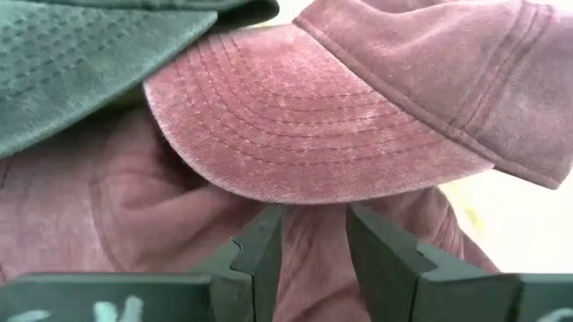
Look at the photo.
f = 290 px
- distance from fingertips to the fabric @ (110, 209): 9.3cm
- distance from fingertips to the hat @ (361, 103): 5.9cm
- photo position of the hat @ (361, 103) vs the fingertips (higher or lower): higher
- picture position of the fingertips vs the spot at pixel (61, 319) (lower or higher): higher
